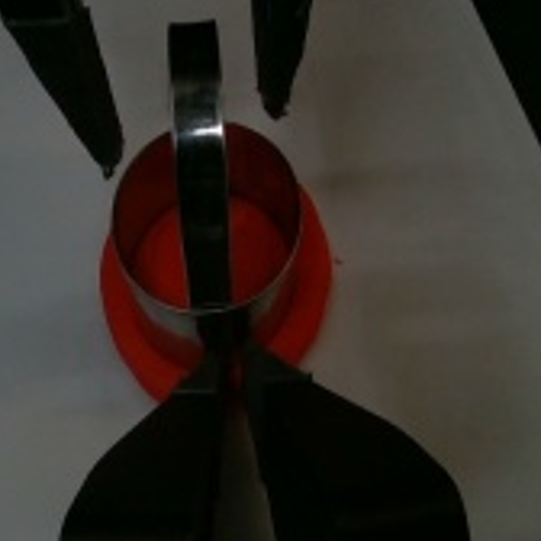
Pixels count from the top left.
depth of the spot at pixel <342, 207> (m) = 0.192
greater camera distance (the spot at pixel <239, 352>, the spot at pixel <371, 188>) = spot at pixel <371, 188>
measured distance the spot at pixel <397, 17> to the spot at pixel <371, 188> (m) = 0.084
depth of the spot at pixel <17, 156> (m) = 0.198
